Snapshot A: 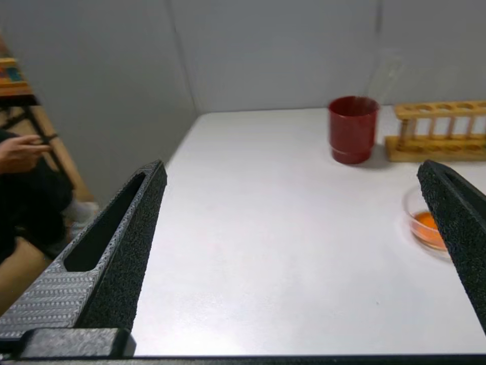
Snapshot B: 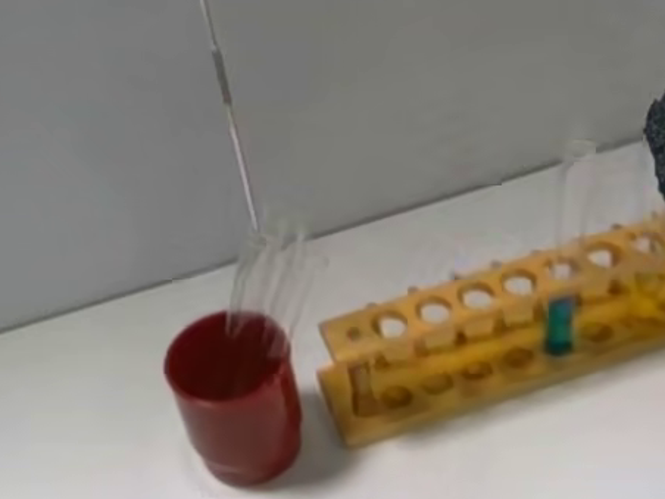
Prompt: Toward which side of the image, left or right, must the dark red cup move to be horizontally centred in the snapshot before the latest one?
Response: left

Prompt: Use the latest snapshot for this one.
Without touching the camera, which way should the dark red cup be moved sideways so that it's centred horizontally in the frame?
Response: right

